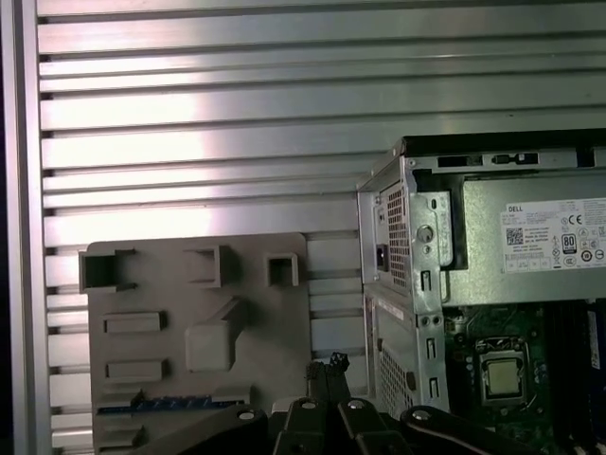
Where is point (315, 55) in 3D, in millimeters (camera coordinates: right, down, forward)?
(13, -184, 390)

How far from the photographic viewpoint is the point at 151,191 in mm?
382

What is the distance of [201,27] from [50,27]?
156 millimetres

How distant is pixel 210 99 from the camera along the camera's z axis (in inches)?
15.20

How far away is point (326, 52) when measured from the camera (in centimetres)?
39.0

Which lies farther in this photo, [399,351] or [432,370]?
[399,351]

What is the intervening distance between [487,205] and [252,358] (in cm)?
25.9

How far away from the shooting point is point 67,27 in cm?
38.5

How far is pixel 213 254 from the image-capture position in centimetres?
37.0

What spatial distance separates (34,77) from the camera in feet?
1.255

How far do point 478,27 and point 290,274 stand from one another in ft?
1.076

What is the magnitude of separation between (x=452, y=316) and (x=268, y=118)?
0.889ft

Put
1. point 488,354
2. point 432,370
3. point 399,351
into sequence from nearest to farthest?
1. point 432,370
2. point 399,351
3. point 488,354

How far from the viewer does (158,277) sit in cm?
37.2

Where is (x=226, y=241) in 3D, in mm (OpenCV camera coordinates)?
(-77, 10, 377)

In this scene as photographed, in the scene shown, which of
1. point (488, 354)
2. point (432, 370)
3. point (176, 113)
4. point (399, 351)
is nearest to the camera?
point (432, 370)

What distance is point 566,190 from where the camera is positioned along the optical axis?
22.8cm

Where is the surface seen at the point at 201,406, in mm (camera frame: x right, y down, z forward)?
(-96, 164, 350)

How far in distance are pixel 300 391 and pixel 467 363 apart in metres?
0.164

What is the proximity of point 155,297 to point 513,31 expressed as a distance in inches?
18.30

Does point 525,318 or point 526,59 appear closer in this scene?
point 525,318

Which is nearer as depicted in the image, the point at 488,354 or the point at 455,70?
the point at 488,354

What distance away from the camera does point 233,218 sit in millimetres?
382
